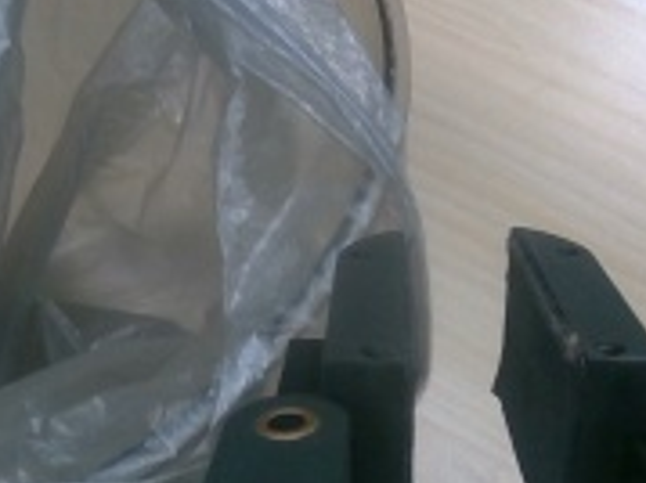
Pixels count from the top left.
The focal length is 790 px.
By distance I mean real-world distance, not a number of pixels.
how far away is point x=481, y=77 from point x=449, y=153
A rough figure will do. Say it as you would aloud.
two inches

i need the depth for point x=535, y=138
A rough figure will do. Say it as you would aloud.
twelve inches

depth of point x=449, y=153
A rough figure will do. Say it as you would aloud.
twelve inches

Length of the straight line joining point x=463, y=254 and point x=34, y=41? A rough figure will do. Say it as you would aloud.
seven inches

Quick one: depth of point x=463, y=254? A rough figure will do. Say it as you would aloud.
eleven inches

